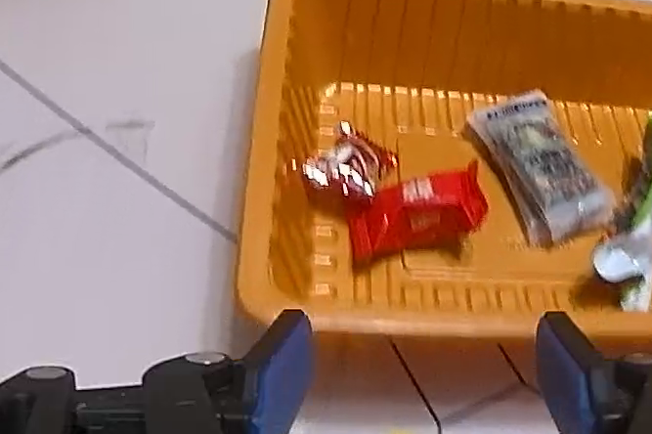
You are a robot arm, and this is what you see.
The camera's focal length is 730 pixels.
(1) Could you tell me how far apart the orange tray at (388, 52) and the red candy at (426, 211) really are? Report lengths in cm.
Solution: 11.5 centimeters
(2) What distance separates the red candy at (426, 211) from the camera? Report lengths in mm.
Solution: 337 millimeters
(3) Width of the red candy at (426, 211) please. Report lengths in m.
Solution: 0.034 meters
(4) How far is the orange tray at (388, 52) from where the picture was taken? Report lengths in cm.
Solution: 41.3 centimeters
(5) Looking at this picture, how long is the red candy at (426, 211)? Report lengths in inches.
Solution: 2.6 inches
